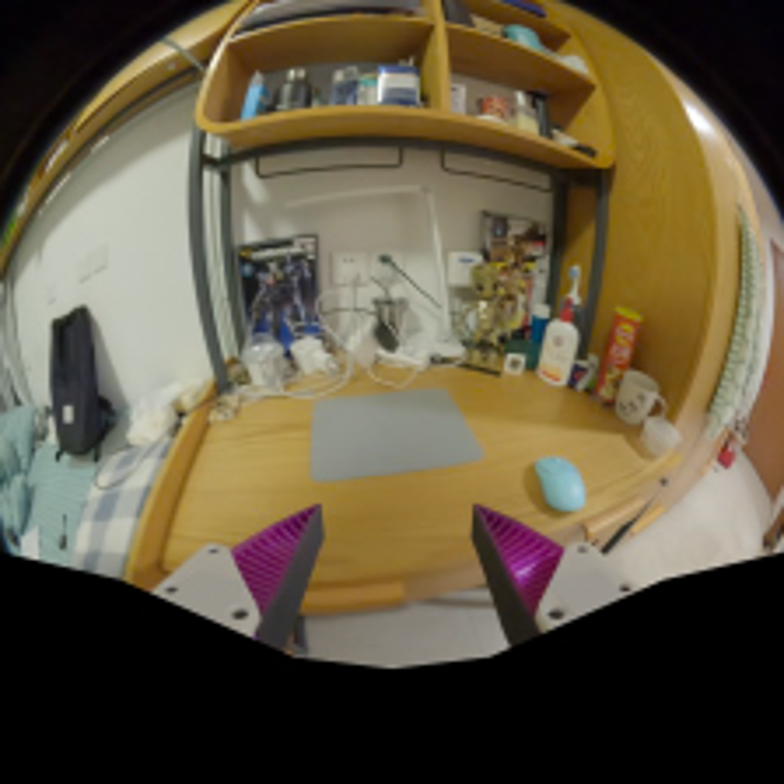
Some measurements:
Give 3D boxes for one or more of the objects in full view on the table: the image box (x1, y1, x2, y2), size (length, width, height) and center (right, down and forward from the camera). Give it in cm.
1. blue computer mouse: [536, 458, 584, 511]; [8.4, 6.3, 3.4]; [23.7, 13.5, 37.1] cm

